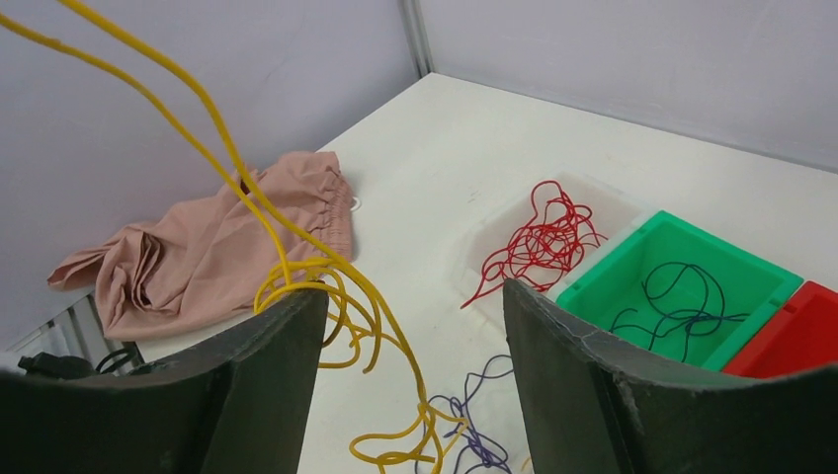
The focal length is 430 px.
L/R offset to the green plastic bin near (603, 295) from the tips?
176 millimetres to the right.

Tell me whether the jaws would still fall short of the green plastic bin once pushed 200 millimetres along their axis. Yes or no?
No.

